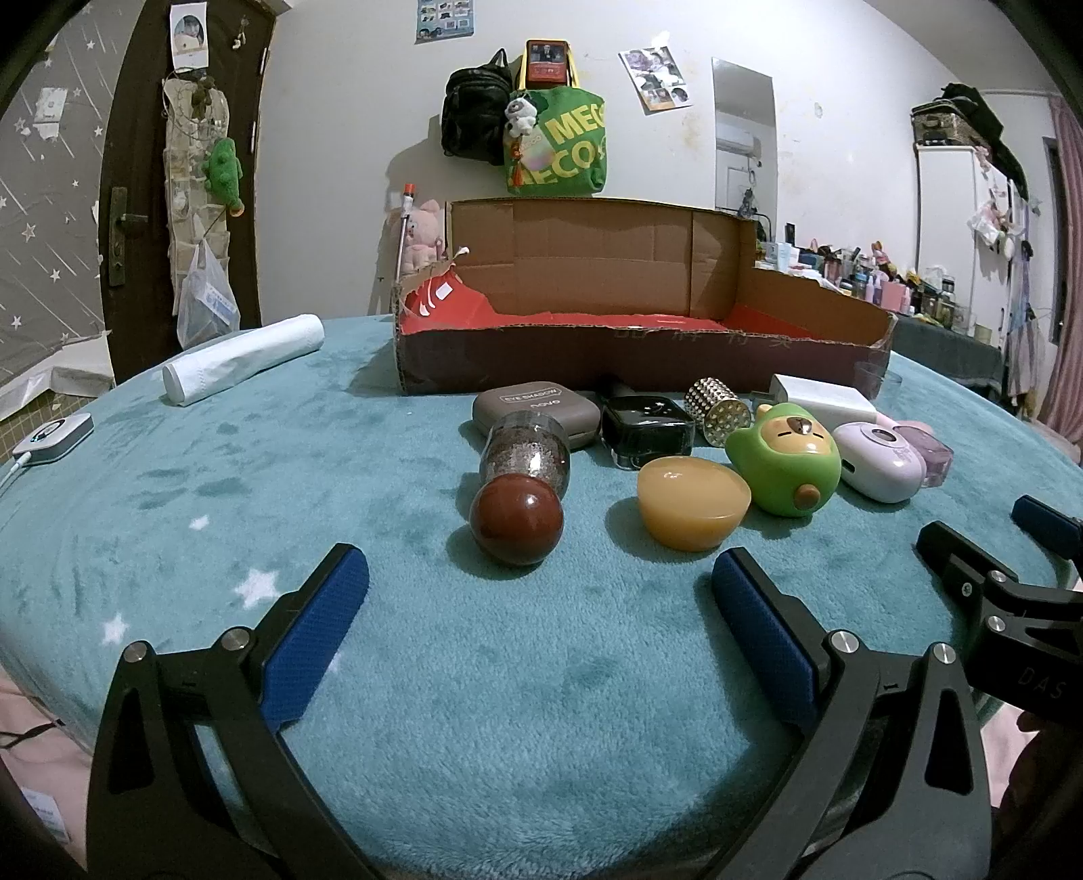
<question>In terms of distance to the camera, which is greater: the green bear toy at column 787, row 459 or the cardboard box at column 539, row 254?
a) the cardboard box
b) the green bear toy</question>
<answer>a</answer>
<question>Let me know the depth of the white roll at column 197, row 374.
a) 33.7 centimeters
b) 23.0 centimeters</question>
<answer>b</answer>
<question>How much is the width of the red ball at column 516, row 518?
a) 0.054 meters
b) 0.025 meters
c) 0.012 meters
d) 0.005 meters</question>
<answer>b</answer>
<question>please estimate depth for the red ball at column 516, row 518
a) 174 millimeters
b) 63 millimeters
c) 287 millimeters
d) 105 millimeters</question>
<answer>d</answer>
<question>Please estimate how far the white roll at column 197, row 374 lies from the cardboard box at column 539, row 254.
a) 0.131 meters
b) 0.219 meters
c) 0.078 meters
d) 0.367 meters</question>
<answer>d</answer>
